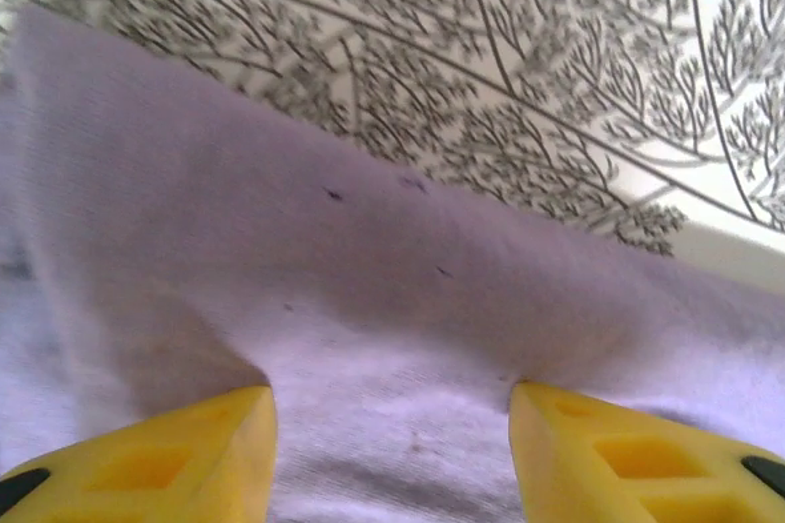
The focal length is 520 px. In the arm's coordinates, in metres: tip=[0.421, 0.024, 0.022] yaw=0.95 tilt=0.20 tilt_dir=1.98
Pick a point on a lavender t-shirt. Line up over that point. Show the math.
Lavender t-shirt: at (354, 298)
Where the gripper would land: (393, 406)
Offset right in the picture ≈ -0.006 m
Offset up in the picture ≈ 0.023 m
Picture right, in the arm's axes = (cos(yaw), sin(yaw)) = (cos(0.95), sin(0.95)) = (0.582, 0.813)
Picture up, in the arm's axes = (-sin(yaw), cos(yaw)) = (-0.813, 0.582)
Move = offset right * picture right + offset up * picture up = -0.006 * (0.582, 0.813) + 0.023 * (-0.813, 0.582) = (-0.022, 0.009) m
Goal = tip + move = (0.421, 0.024) + (-0.022, 0.009) = (0.399, 0.033) m
Length of the move = sqrt((-0.022)^2 + 0.009^2) = 0.024 m
Lined up before the move (within 0.02 m)? 0.024 >= 0.02, so no
